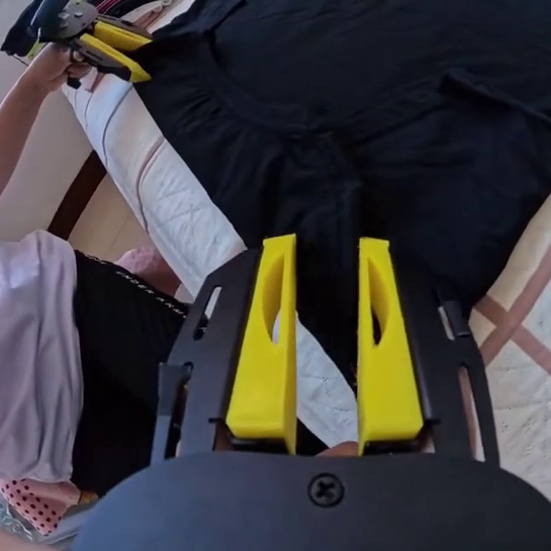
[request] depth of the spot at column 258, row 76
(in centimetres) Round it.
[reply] Approx. 29cm.
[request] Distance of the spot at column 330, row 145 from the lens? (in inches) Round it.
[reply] Approx. 9in.
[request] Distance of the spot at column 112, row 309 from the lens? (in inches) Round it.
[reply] Approx. 16in.
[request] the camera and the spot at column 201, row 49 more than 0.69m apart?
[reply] No.
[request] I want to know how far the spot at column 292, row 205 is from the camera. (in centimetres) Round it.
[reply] Approx. 23cm.
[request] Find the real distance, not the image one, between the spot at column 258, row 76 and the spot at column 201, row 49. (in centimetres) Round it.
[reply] Approx. 15cm.
